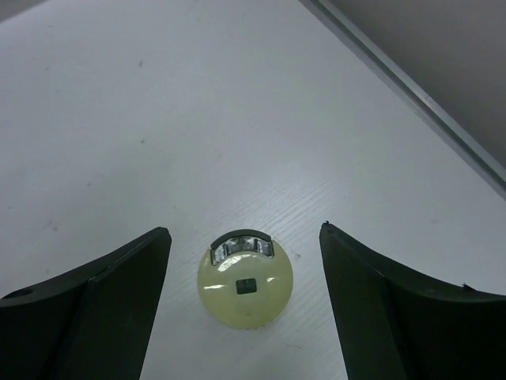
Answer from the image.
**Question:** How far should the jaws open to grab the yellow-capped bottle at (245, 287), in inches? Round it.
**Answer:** 2 in

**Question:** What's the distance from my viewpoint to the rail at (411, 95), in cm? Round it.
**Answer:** 32 cm

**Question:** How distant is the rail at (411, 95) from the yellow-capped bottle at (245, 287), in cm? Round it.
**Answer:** 28 cm

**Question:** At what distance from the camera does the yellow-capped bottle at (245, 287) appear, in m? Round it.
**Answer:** 0.15 m

